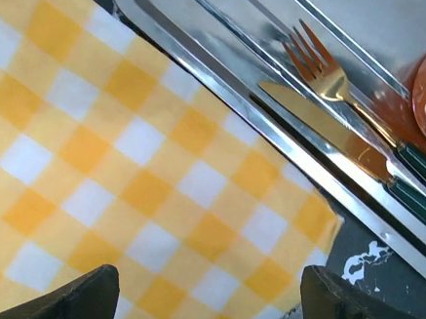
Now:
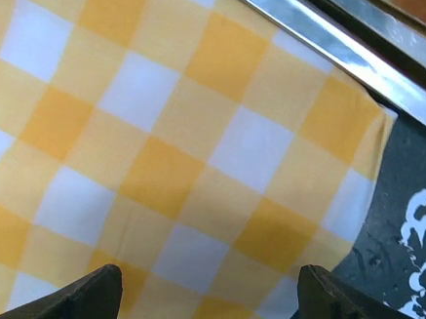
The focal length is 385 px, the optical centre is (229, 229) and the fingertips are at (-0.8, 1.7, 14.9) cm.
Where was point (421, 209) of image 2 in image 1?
[353, 267]
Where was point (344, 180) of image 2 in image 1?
[310, 252]
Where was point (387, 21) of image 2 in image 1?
[335, 153]
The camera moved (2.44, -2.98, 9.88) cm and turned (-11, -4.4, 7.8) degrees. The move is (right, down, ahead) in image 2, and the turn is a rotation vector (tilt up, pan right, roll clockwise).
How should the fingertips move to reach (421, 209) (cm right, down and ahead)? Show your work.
Match in image 1: (353, 267)
Lens distortion: small
With the camera's turn undone = (353, 267) rotated by (11, 4.4, -7.8) degrees = (386, 173)
Disparity in y = 173 - 209 = -36 px
Pixels from centre = 173 - 229 = -56 px
Depth = (focal length · move down - pixels from centre · move ahead) / disparity = (385 · (-2.98) - (-56) · 9.88) / (-36) = (-1147.3 - (-553.28)) / (-36) = -594.02 / (-36) = 16.5 cm
Right of the camera = (x - centre x) · depth / focal length = (421 - 229) · 16.5 / 385 = 8.2 cm
Down from the camera = (y - centre y) · depth / focal length = (209 - 229) · 16.5 / 385 = -0.9 cm
Offset = (right, down, depth) - fingertips = (8.2, -0.9, 16.5) - (-0.8, 1.7, 14.9) = (9.0, -2.6, 1.6) cm
Would closing now pinch that exact spot? no
